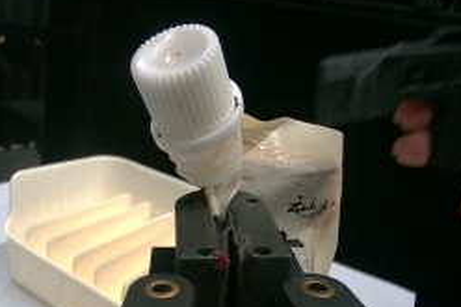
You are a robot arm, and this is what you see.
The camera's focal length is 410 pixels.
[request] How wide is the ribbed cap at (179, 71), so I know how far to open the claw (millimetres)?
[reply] 17 millimetres
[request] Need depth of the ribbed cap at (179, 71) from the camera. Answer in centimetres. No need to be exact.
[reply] 8 centimetres
